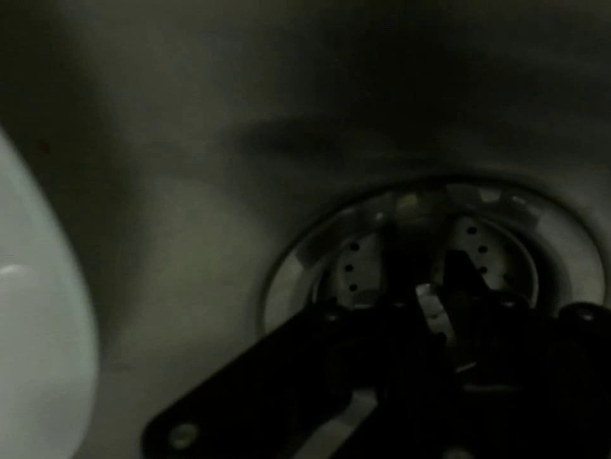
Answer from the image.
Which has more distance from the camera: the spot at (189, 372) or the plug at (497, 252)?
the spot at (189, 372)

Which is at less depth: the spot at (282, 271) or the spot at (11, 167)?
the spot at (11, 167)

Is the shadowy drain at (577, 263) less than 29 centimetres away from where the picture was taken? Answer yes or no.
yes

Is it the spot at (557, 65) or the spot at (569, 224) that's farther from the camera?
the spot at (569, 224)

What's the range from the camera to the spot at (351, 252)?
14.3 centimetres

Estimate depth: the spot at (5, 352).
13.2 centimetres

